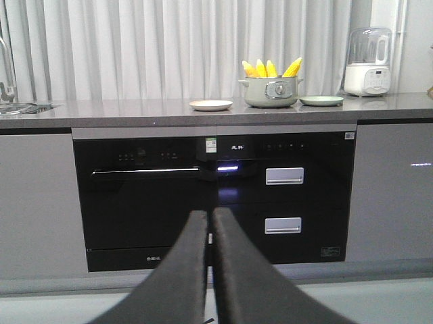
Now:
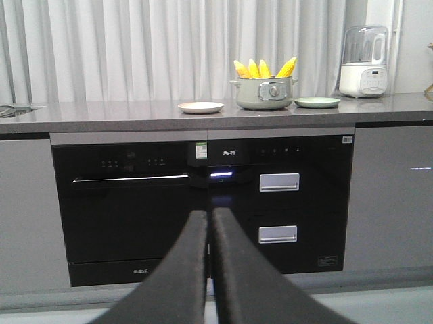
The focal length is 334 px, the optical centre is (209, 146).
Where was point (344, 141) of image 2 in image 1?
[346, 137]
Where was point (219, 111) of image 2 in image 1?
[228, 109]
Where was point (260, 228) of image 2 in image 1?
[266, 219]
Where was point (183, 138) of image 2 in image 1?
[193, 133]
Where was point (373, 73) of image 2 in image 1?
[376, 73]
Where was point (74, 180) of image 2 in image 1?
[93, 172]
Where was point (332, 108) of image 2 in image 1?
[336, 106]
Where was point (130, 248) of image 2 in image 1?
[144, 237]
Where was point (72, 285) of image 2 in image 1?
[89, 270]
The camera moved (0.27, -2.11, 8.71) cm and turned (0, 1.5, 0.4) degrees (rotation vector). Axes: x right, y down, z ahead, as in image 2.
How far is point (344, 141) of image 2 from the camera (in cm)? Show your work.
In image 1: (346, 137)
Lens distortion: small
Without the rotation = (346, 137) rotated by (0, -1.5, -0.4) degrees = (336, 136)
Shift in x = 336 - 344 = -8 px, too small to triangulate
Estimated depth ≈ 134.3 cm
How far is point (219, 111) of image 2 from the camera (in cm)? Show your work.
In image 1: (228, 109)
Lens distortion: small
Without the rotation = (228, 109) rotated by (0, -1.5, -0.4) degrees = (219, 109)
Shift in y = 109 - 111 = -2 px, too small to triangulate
Estimated depth ≈ 142.3 cm
